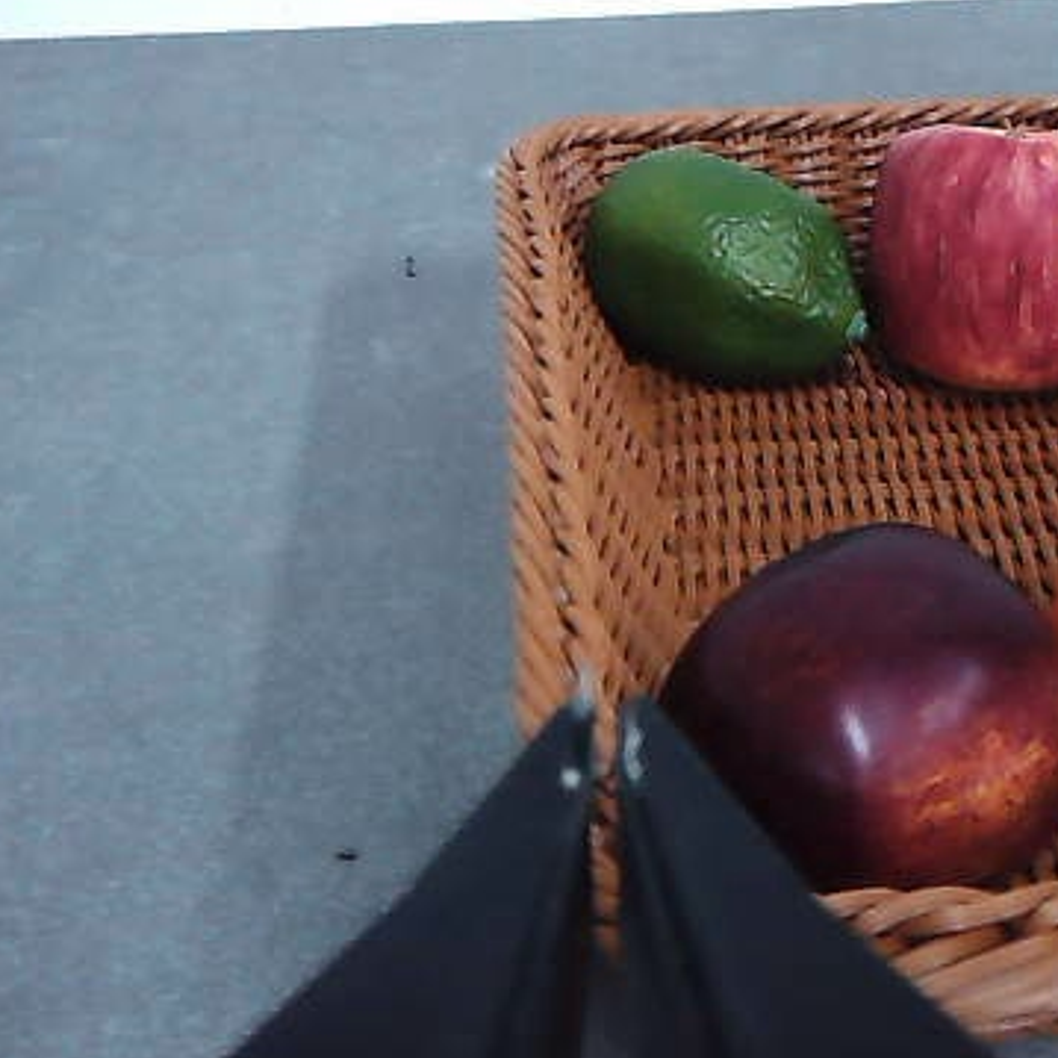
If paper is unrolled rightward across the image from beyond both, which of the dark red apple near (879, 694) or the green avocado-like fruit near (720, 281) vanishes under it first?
the green avocado-like fruit
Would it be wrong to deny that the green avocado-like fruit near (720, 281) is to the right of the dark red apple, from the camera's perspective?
no
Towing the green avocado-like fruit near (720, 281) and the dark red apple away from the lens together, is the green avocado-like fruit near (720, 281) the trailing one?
no
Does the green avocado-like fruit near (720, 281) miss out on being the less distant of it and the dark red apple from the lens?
yes
